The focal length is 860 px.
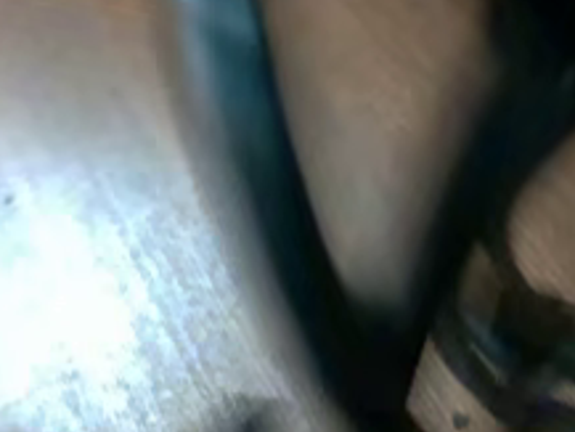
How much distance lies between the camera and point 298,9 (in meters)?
0.352

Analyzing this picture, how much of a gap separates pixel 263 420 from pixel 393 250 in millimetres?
71

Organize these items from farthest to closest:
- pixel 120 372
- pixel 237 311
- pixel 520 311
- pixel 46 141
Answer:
pixel 46 141 → pixel 120 372 → pixel 237 311 → pixel 520 311

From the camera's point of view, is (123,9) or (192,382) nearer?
(192,382)

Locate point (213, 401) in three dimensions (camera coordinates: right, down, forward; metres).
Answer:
(-0.024, 0.063, 0.310)

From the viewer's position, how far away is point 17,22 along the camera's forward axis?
0.453m

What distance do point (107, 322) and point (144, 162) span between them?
0.218ft

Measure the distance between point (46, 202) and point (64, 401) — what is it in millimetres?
91

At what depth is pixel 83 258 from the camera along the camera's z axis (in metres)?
0.370

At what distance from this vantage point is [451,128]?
29.4cm

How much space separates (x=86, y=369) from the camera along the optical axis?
34.8 cm

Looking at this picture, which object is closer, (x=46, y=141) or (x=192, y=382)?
(x=192, y=382)

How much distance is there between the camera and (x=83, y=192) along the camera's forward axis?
1.259 feet

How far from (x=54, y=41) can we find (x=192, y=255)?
0.516 ft

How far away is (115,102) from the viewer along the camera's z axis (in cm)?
39.2

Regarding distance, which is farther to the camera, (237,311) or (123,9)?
(123,9)

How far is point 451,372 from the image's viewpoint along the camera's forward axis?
0.264 m

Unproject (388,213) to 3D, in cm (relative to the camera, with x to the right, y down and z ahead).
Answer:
(3.5, -0.1, 29.7)

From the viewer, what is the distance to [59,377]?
0.354m

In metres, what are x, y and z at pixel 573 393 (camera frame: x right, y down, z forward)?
(0.082, 0.051, 0.243)

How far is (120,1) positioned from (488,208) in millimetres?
224

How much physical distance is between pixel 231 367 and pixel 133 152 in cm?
11.1

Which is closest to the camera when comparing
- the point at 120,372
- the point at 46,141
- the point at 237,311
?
the point at 237,311
